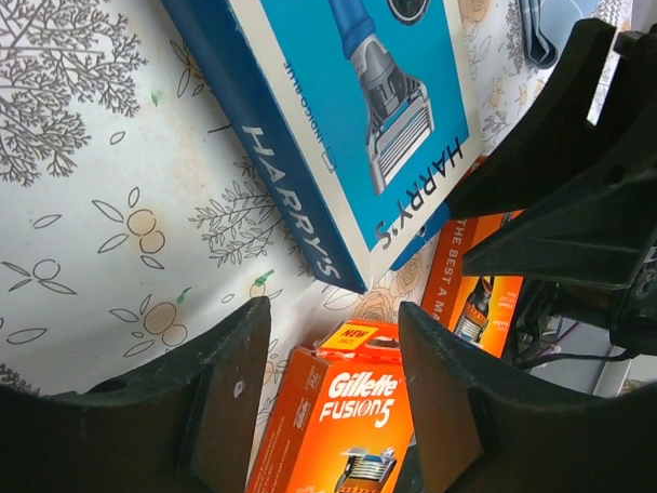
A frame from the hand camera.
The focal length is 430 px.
Check whether the end effector's approach axis comes within 22 mm of the blue-and-white box at x=344, y=91. (yes/no) Answer: No.
Check the distance from my fingertips to the blue cloth at x=548, y=15. Answer: 291 mm.
By how much should the gripper move forward to bring its tips level with the blue-and-white box at x=344, y=91? Answer: 59 mm.
